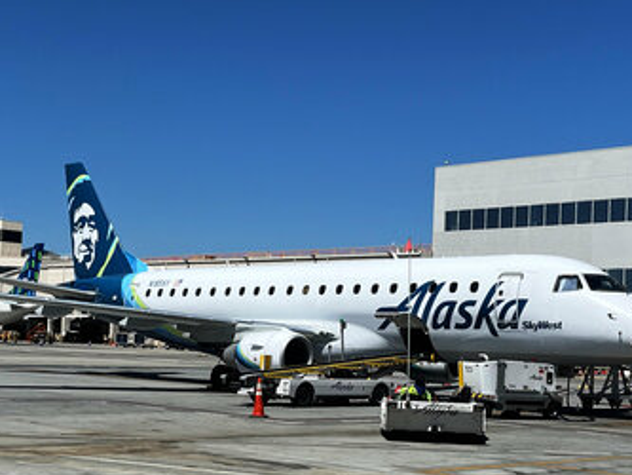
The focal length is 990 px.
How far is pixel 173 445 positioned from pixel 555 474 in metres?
7.34

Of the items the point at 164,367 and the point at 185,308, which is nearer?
the point at 185,308

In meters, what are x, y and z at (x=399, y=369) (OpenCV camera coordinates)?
(2.97, 4.71, 35.15)

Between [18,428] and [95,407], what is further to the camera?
[95,407]

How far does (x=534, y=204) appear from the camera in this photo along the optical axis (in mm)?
60744

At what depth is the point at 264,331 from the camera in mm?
35471

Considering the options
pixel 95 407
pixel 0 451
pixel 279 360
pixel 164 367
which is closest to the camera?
pixel 0 451

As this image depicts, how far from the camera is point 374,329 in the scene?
1348 inches

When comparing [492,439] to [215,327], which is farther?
[215,327]

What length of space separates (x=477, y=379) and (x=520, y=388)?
1.71 metres

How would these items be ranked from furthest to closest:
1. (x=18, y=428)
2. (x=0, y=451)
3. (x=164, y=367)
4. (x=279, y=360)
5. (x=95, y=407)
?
(x=164, y=367), (x=279, y=360), (x=95, y=407), (x=18, y=428), (x=0, y=451)

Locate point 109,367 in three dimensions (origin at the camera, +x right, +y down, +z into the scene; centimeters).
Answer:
(-1114, 707, 5468)

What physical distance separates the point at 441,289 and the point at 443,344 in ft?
5.87

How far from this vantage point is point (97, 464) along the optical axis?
16025mm

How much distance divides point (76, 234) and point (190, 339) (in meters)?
11.1

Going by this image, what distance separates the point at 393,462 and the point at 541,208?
4526 centimetres

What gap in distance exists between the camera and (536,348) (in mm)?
29218

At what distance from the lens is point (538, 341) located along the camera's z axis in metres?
29.0

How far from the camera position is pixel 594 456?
1932 centimetres

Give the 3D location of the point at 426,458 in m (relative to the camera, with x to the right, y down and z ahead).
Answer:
(2.03, 4.10, 18.11)

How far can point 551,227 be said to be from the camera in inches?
2354

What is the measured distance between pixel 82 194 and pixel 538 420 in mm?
26334

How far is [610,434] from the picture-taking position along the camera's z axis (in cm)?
2470
